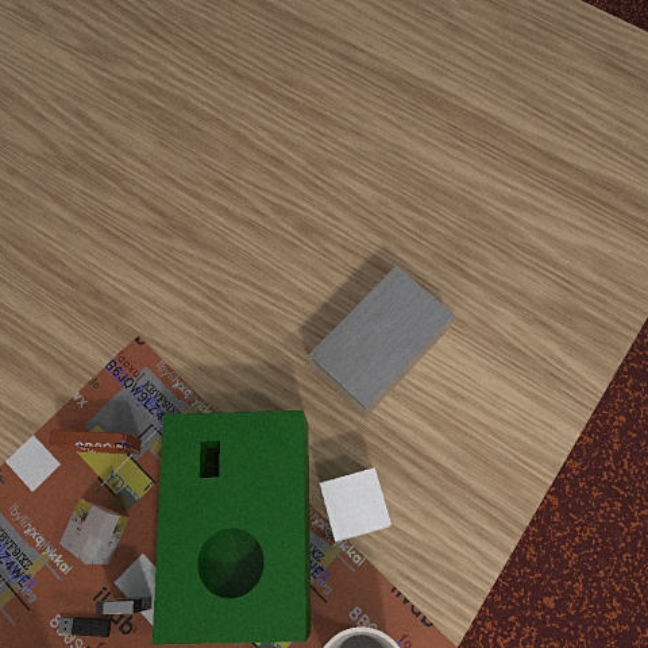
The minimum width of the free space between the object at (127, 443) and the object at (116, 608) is 12.4 cm.
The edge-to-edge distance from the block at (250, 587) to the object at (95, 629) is 5.4 cm.
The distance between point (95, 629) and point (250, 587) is 14.3 cm.
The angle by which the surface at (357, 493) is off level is 0 degrees.
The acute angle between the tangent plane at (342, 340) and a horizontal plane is 0 degrees.
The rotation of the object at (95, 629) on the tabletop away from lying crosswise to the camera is 3 degrees.
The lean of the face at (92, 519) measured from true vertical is 41 degrees.
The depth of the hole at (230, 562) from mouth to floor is 3.4 cm.
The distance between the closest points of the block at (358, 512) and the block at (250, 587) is 1.2 cm.
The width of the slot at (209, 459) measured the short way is 1.6 cm.
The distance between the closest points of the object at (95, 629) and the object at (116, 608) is 0.9 cm.
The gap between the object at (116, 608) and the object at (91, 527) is 3.0 cm.
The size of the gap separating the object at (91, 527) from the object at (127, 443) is 4.2 cm.
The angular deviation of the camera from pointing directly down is 18 degrees.
